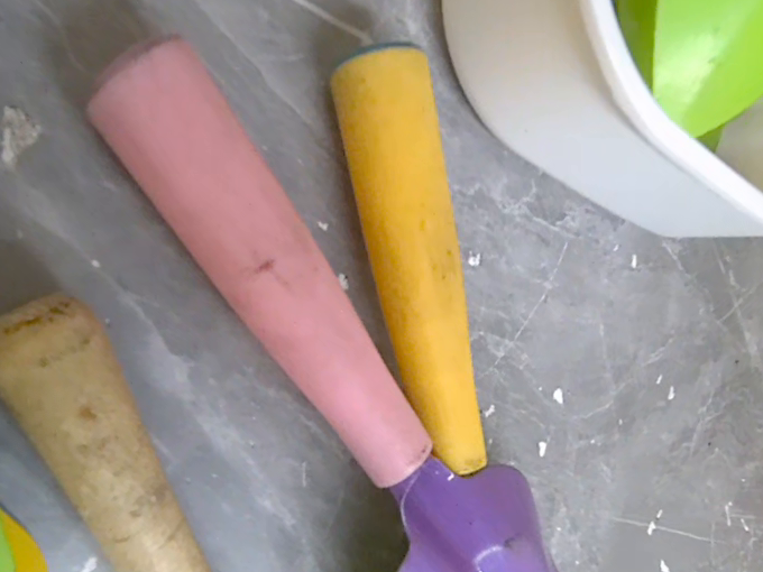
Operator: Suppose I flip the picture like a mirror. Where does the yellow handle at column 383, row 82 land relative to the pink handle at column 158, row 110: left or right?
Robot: left
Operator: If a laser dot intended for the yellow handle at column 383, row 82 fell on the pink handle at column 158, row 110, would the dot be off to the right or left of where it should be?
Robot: left
